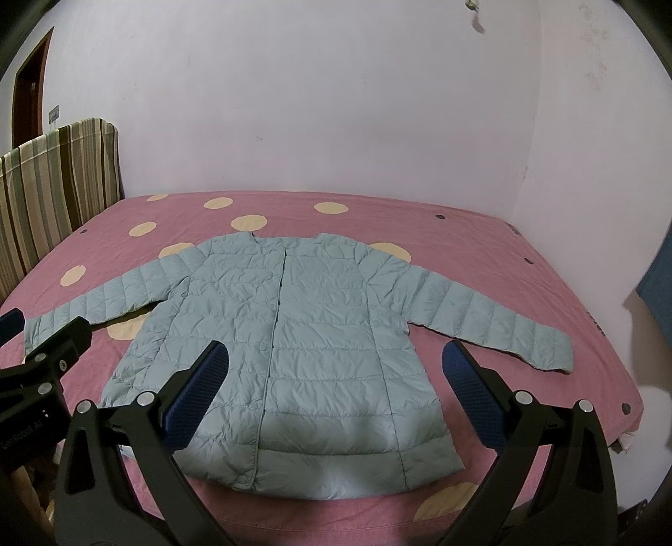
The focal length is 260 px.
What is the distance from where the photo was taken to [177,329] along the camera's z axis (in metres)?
0.33

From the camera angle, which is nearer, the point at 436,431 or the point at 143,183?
the point at 436,431

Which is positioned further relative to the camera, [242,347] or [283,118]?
[283,118]

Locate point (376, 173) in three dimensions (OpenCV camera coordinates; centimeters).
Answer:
(14.6, -34.9, 85.9)

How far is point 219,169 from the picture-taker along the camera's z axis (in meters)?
0.87

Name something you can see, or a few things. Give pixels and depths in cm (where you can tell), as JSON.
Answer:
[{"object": "pale blue-green quilted jacket", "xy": [294, 332], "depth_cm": 35.8}, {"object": "striped headboard", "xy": [55, 185]}]

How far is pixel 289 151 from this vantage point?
2.727ft

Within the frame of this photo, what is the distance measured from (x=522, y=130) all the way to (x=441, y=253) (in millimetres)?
672

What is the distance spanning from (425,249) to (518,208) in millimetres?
595

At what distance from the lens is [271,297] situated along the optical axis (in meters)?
0.42

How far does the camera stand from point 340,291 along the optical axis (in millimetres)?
446

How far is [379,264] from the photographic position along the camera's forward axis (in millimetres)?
524

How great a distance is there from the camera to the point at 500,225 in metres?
0.82

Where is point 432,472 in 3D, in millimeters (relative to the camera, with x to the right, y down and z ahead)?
(103, 210, 199)

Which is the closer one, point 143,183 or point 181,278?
point 181,278

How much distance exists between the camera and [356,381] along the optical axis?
29.7 cm

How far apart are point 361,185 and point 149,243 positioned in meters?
0.71

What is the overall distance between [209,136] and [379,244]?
0.75 m
